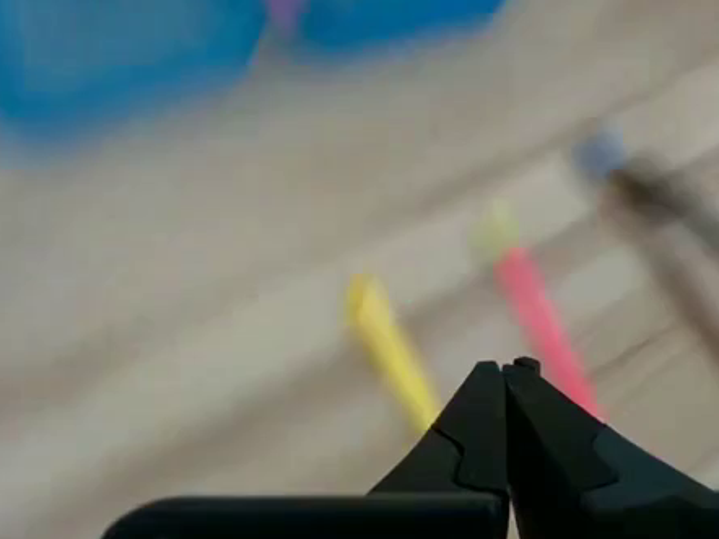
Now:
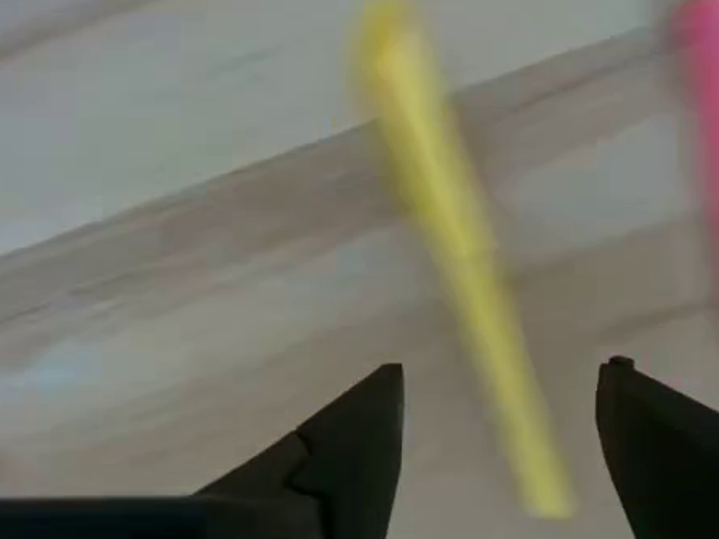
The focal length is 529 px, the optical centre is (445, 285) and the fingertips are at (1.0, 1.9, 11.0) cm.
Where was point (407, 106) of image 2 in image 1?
[375, 319]
